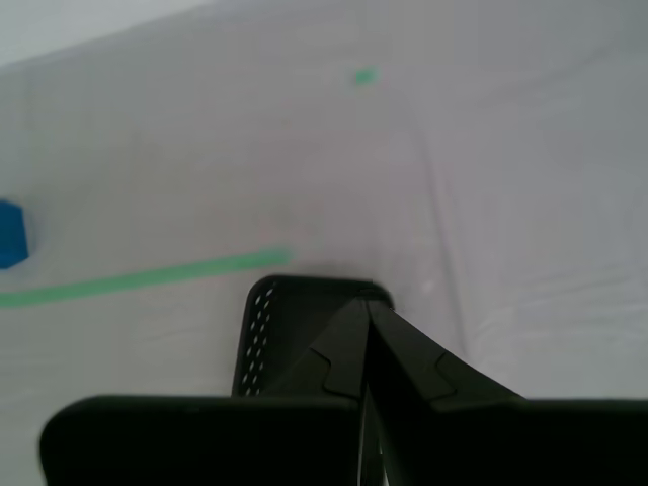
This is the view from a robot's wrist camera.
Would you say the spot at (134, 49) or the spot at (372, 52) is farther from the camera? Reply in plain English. For the spot at (134, 49) versus the spot at (372, 52), the deeper object is the spot at (134, 49).
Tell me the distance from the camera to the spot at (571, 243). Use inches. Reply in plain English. The distance from the camera to the spot at (571, 243) is 14.7 in.
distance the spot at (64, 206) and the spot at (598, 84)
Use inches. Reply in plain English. Going straight from the spot at (64, 206) to the spot at (598, 84) covers 25.7 in.
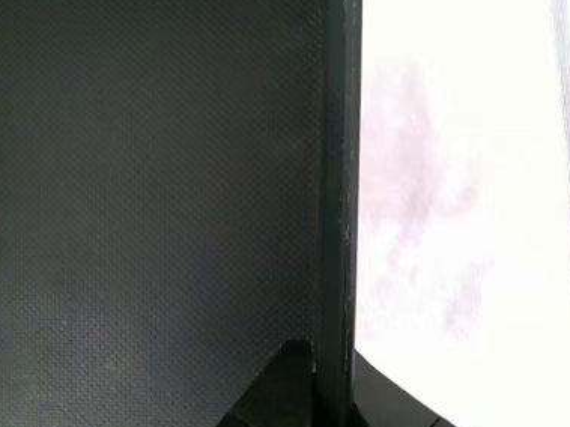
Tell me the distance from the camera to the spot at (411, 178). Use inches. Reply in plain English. The distance from the camera to the spot at (411, 178) is 11.0 in.
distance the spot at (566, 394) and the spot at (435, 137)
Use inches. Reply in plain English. Going straight from the spot at (566, 394) to the spot at (435, 137) covers 5.1 in.
